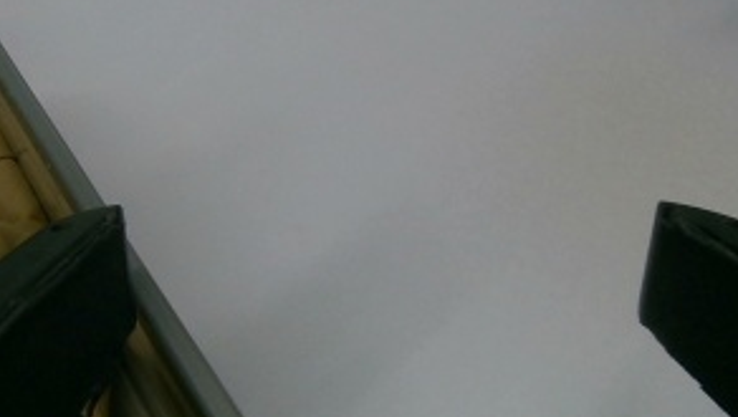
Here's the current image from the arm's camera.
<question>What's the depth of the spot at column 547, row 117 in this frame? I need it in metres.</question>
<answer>Approximately 0.276m</answer>
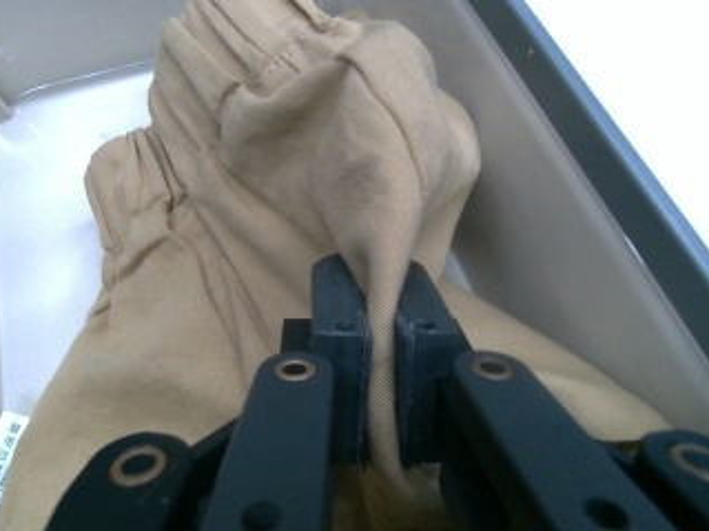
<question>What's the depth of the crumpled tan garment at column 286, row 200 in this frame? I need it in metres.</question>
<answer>Approximately 0.129m</answer>
